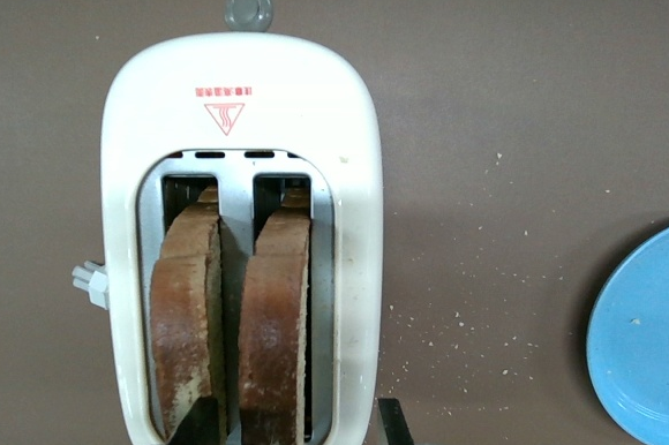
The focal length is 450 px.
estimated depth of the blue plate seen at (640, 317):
35.1 centimeters.
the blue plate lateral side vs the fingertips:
Right.
